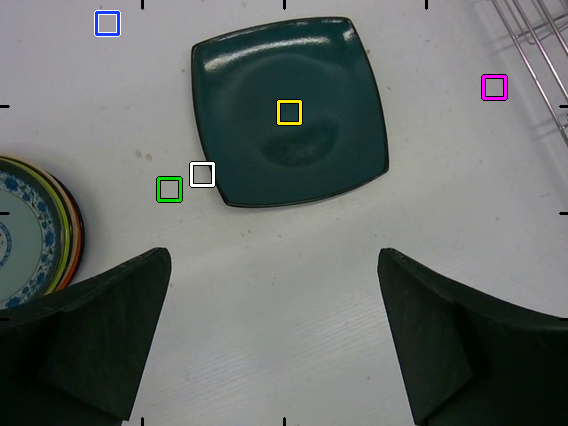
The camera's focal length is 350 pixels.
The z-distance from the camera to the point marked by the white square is 35 cm.
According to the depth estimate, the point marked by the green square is 35 cm from the camera.
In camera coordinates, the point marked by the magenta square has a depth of 38 cm.
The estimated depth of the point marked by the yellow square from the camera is 34 cm.
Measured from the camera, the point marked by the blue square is 36 cm away.
